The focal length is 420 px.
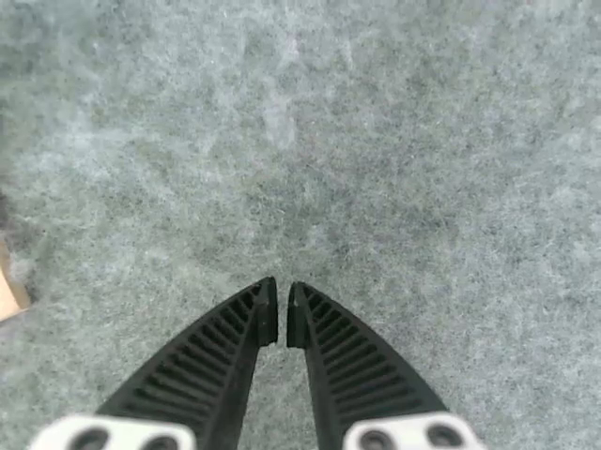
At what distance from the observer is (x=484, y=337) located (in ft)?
0.532

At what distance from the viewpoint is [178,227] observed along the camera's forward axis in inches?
6.02

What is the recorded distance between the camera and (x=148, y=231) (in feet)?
0.498

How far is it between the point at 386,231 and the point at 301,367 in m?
0.059

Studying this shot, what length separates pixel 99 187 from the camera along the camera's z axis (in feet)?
0.495

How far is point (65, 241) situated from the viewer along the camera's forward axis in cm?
15.0

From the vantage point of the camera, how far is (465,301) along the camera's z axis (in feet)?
0.531

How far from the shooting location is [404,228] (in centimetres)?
16.1

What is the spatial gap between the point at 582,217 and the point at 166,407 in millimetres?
164

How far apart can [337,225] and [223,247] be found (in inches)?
1.68

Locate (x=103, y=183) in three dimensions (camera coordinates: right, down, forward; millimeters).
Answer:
(-73, -15, 151)

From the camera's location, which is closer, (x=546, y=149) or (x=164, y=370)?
(x=164, y=370)

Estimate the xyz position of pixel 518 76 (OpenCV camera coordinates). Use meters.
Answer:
(0.082, -0.058, 0.166)

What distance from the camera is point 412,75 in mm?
162

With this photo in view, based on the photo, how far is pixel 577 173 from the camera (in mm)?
167

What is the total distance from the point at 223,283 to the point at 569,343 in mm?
135

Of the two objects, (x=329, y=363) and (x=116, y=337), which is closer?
(x=329, y=363)

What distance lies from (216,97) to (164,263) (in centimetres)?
6.4

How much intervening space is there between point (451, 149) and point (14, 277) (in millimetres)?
163

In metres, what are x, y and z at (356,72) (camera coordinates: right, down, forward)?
(0.017, -0.058, 0.160)

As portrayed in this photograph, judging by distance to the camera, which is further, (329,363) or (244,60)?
(244,60)
